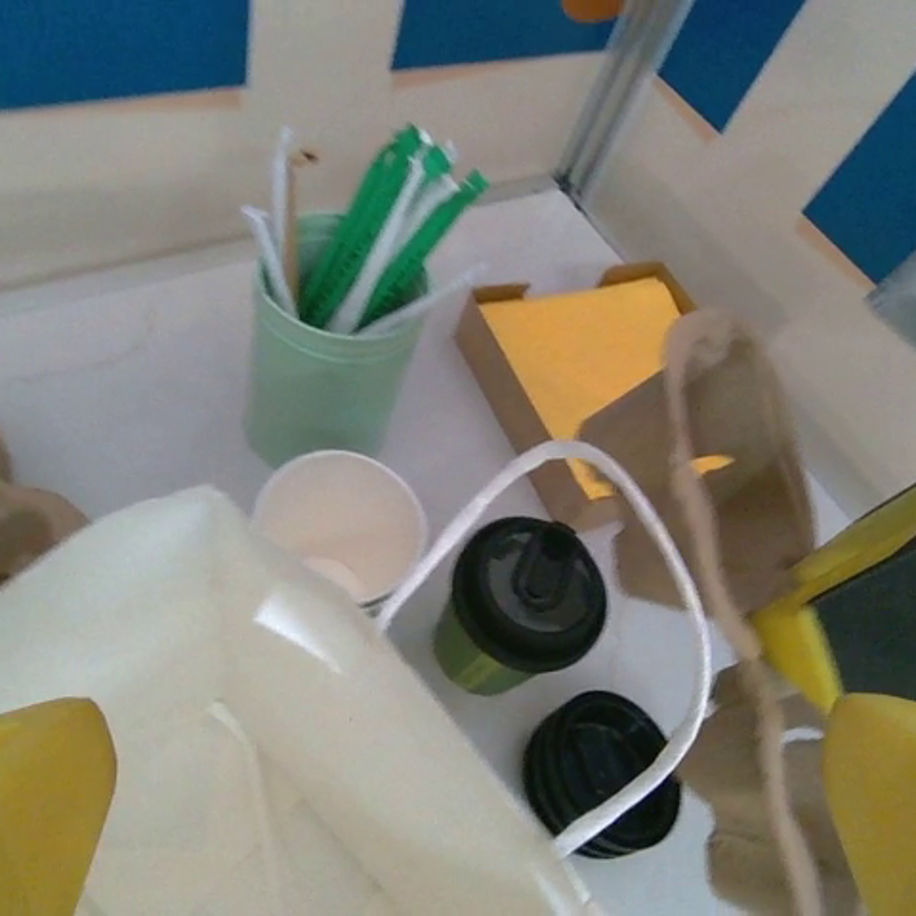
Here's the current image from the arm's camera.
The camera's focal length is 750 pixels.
After trading the spots of the cup and the black lid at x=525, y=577, which way would the black lid have moved in the picture, left or right?

left

Which is nearer the right edge of the frame, the cup or the black lid?

the black lid

